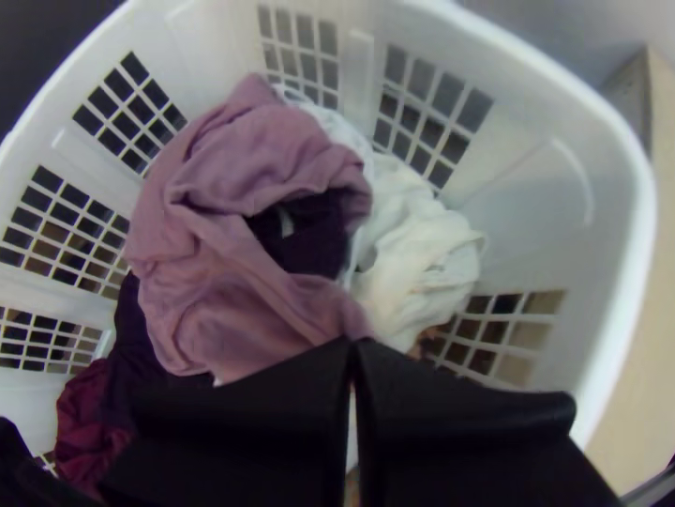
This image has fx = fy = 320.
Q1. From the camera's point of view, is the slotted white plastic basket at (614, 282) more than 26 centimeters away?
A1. no

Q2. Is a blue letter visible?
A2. no

